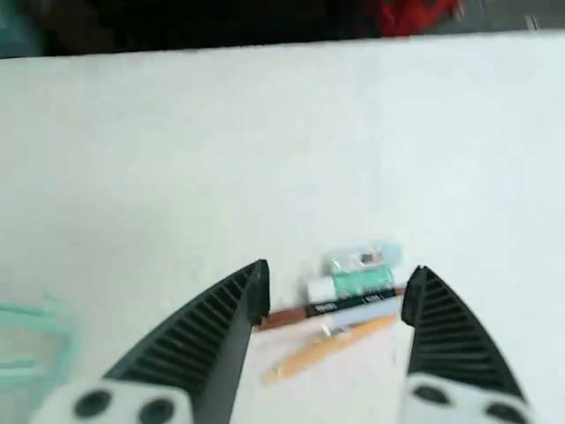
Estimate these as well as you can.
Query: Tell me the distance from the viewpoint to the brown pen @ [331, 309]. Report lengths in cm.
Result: Approximately 34.6 cm.
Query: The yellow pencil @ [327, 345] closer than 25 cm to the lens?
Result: No.
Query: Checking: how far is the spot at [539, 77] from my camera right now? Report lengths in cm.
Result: Approximately 41.2 cm.
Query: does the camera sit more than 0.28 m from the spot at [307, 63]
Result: Yes.
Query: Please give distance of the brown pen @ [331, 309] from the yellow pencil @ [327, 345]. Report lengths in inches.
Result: Approximately 1.2 in.
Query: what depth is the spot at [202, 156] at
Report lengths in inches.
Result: Approximately 15.2 in.
